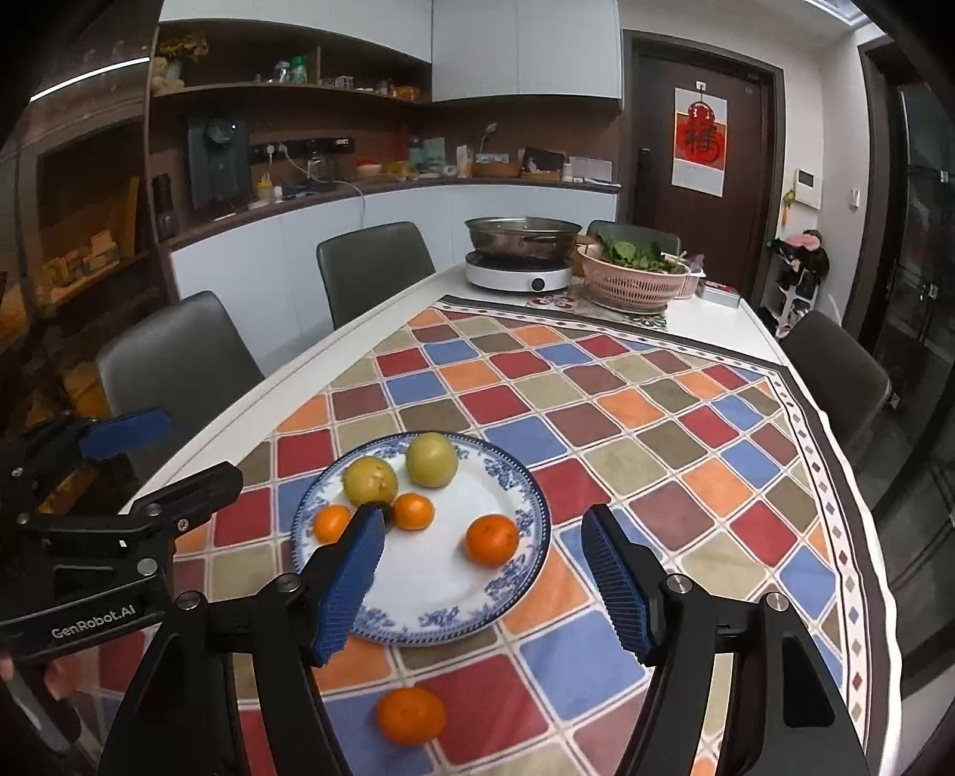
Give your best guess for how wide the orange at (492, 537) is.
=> 39 millimetres.
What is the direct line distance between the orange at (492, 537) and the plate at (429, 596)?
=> 65 millimetres.
